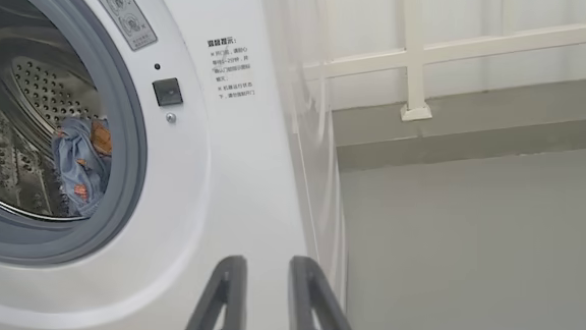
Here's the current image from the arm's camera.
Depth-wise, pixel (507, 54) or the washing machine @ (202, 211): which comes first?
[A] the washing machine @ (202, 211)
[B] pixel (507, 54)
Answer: [A] the washing machine @ (202, 211)
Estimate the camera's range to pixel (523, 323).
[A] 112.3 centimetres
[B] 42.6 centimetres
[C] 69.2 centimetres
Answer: [C] 69.2 centimetres
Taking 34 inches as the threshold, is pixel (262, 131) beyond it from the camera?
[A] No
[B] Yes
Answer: [A] No
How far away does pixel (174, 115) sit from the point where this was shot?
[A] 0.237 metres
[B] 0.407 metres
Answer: [B] 0.407 metres
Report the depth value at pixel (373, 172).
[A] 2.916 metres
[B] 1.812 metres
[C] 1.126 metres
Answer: [C] 1.126 metres
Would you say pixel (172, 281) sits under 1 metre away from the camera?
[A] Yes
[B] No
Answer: [A] Yes
